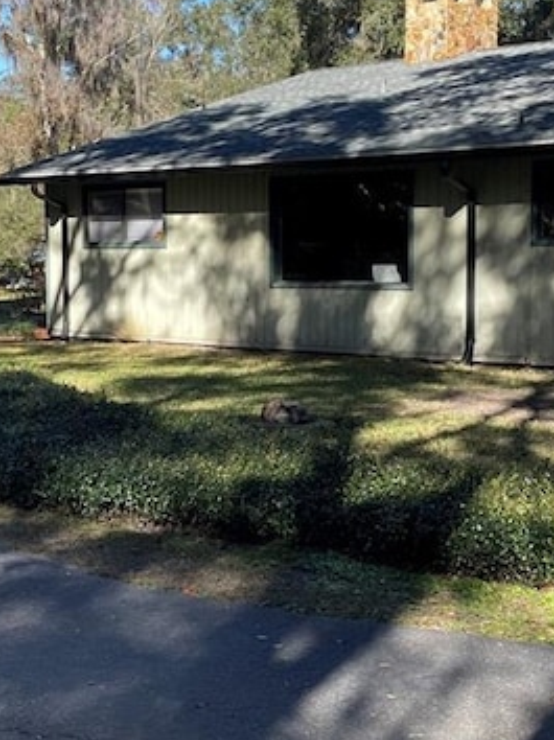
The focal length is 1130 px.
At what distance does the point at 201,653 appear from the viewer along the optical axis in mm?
4406

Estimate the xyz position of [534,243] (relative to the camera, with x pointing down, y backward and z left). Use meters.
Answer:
(-1.41, -12.81, -2.86)

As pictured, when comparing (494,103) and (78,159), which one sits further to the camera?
(78,159)

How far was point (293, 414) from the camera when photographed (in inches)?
353

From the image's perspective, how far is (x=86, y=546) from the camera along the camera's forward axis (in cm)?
591

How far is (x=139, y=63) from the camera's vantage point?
27.4 m

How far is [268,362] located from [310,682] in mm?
9592

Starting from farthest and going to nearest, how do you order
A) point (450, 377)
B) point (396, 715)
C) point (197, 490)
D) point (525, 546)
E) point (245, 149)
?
point (245, 149) > point (450, 377) > point (197, 490) > point (525, 546) > point (396, 715)

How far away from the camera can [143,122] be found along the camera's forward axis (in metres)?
27.9

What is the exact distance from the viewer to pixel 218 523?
6022 millimetres

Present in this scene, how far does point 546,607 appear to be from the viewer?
495cm

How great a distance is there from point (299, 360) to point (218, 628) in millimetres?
9237

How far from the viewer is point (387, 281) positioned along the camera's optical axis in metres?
13.9

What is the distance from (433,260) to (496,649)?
944 cm

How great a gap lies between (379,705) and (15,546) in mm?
2675

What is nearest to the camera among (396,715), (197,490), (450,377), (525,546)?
(396,715)

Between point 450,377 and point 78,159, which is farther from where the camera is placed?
point 78,159

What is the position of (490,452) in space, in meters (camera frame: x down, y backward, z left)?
(0.54, -7.51, -1.39)

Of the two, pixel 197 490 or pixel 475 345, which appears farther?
pixel 475 345

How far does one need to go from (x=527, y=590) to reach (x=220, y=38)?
37880 mm

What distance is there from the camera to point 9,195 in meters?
27.5

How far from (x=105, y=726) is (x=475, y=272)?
10228mm

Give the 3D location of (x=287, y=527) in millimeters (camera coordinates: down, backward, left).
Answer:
(818, -5882, -50)
